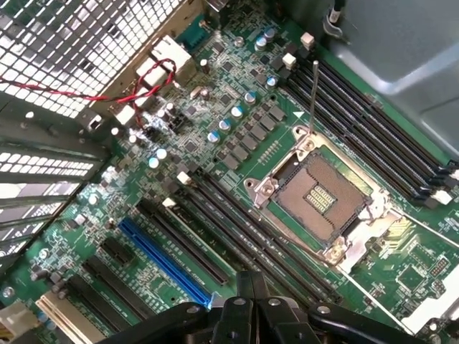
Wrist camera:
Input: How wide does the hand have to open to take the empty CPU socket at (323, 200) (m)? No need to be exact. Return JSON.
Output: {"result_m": 0.07}
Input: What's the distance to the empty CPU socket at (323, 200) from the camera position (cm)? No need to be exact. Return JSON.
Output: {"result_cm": 22}
